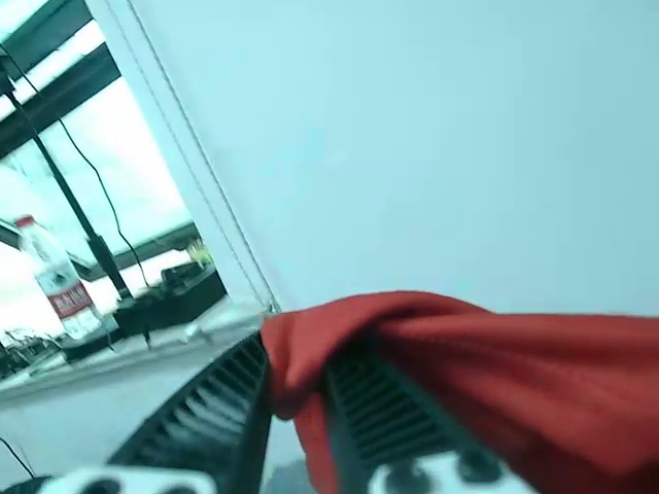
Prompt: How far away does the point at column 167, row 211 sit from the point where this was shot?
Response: I'd say 191.4 cm.

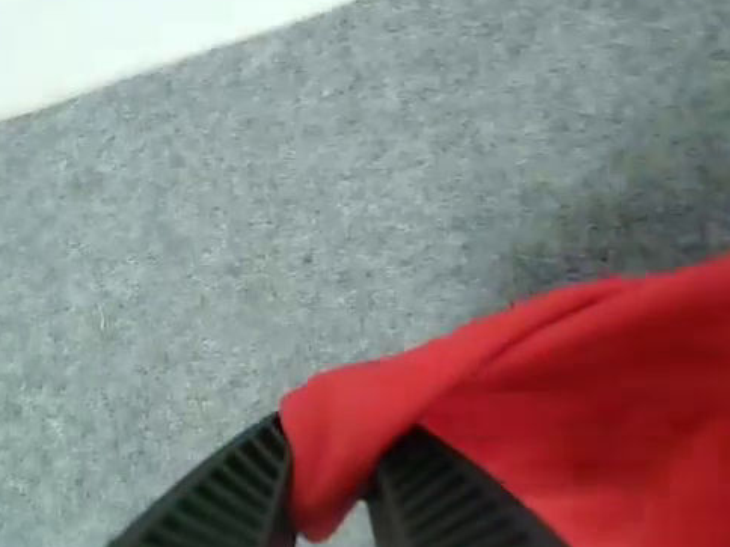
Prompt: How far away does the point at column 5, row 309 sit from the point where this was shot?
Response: I'd say 36.1 cm.

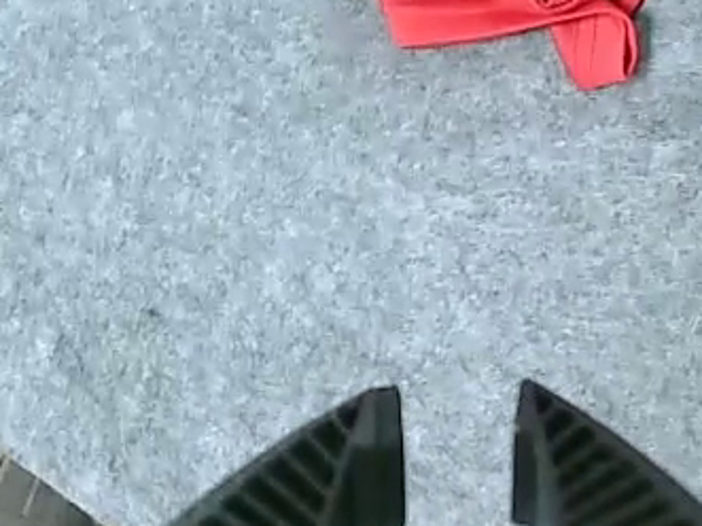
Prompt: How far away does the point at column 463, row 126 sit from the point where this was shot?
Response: I'd say 31.1 cm.

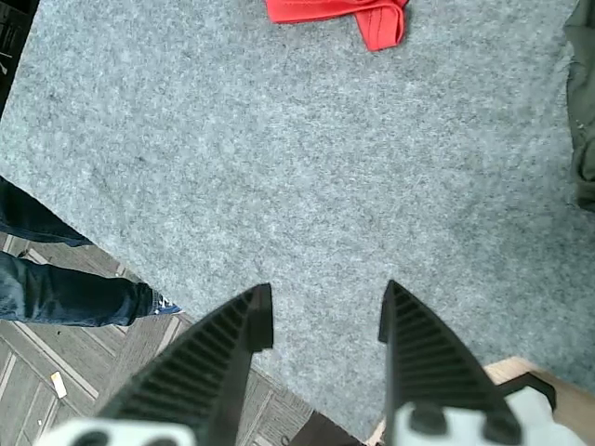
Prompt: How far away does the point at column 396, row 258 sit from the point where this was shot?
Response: I'd say 23.9 cm.

